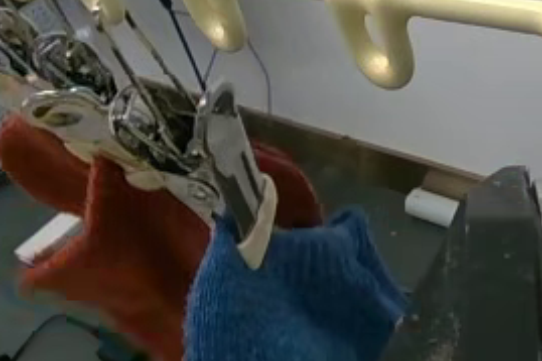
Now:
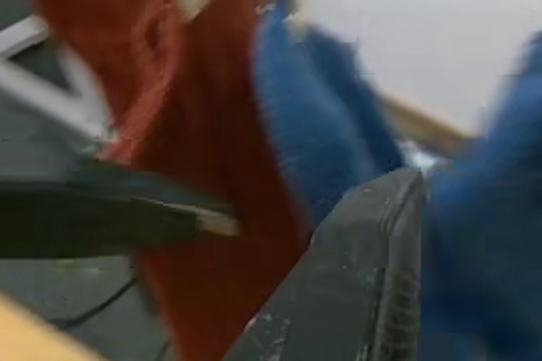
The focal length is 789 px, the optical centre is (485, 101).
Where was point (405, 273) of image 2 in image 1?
on the gripper
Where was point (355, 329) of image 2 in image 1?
on the gripper
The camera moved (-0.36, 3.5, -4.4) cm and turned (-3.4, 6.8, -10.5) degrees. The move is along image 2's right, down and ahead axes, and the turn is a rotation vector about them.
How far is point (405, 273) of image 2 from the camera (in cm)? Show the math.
Match in image 1: it moves with the camera, so can't triangulate
Depth ≈ 7.9 cm
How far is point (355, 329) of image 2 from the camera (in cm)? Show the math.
Match in image 1: it moves with the camera, so can't triangulate
Depth ≈ 6.8 cm
